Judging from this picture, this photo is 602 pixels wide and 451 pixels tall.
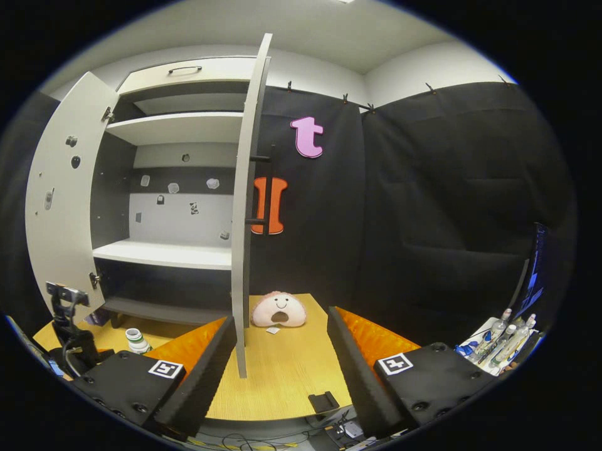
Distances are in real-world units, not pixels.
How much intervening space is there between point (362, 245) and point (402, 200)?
39.4cm

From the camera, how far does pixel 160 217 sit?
0.66 metres

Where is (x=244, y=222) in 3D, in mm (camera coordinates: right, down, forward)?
(-72, -4, 248)

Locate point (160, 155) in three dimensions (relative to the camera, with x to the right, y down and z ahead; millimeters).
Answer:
(-570, -343, 633)

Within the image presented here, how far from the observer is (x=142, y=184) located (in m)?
0.62

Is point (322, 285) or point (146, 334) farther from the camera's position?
point (322, 285)

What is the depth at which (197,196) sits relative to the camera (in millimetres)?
715

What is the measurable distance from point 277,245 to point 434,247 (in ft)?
2.67

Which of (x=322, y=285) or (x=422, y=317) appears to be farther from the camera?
(x=322, y=285)

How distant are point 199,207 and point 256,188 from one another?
1.063 ft

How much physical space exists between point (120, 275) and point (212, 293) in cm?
41.8

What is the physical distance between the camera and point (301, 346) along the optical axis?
0.62 meters

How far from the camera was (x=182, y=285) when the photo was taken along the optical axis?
71.7cm

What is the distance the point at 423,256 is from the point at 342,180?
25.46 inches

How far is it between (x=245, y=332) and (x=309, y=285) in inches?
20.23

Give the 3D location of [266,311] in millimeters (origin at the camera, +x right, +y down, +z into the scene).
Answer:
(-129, 381, 711)

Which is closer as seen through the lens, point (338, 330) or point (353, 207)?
point (338, 330)

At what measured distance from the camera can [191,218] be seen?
28.16 inches

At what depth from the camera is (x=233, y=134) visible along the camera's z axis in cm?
62.9

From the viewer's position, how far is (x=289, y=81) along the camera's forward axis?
102.4cm

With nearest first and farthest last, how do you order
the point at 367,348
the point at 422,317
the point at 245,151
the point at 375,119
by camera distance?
the point at 367,348
the point at 245,151
the point at 422,317
the point at 375,119

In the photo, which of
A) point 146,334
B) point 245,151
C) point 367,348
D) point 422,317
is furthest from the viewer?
point 422,317

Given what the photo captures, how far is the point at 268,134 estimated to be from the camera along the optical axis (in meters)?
0.97
